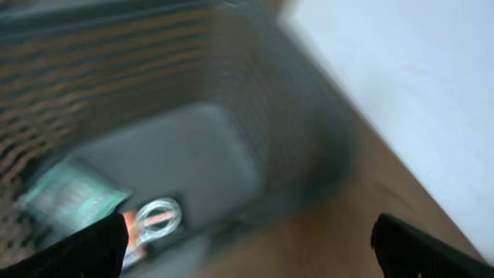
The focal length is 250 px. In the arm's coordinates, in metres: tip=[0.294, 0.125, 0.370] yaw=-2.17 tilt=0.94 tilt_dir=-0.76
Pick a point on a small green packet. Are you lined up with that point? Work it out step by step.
Small green packet: at (71, 199)
Spot straight below the gripper: (199, 257)
Error right in the picture ~ -0.201 m
Error up in the picture ~ 0.075 m
Picture right, in the arm's axes = (cos(yaw), sin(yaw)) = (cos(-2.17), sin(-2.17)) = (-0.564, -0.826)
Picture up, in the arm's axes = (-sin(yaw), cos(yaw)) = (0.826, -0.564)
Move = error right * picture right + error up * picture up = -0.201 * (-0.564, -0.826) + 0.075 * (0.826, -0.564) = (0.175, 0.124) m
Target = tip + move = (0.294, 0.125) + (0.175, 0.124) = (0.469, 0.249) m
Distance to move = sqrt(0.175**2 + 0.124**2) = 0.214 m
Lined up (within 0.02 m)? 0.214 >= 0.02, so no
